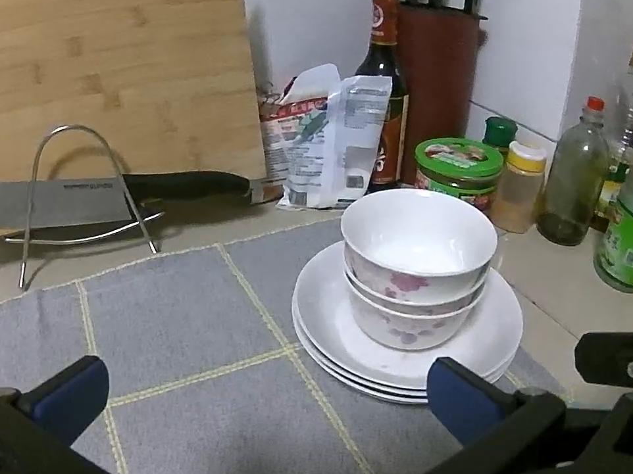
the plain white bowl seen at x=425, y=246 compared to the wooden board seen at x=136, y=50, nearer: The plain white bowl.
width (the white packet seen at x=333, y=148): 9 cm.
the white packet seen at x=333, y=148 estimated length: 15 cm.
